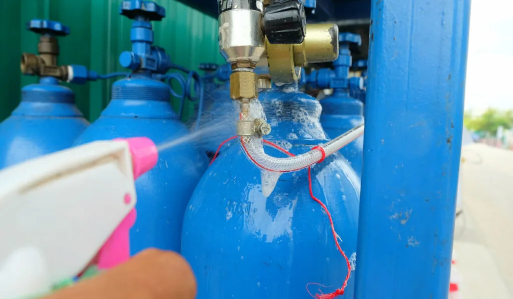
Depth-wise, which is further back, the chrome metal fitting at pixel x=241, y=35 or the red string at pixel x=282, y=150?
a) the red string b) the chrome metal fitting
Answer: a
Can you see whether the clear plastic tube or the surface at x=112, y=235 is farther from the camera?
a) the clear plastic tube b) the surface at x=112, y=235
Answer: a
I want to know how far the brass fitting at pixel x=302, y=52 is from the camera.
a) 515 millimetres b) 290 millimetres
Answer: a
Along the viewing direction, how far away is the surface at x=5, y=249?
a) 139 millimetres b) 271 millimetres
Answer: b
